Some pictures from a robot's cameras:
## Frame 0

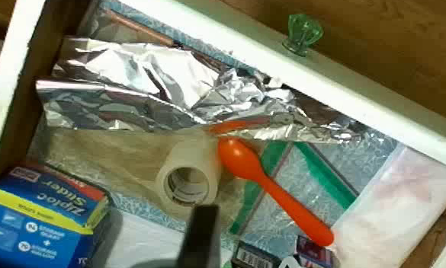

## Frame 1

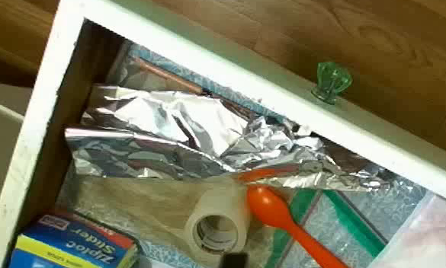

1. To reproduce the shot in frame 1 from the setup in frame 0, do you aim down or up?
up
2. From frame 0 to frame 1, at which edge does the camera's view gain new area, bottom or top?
top
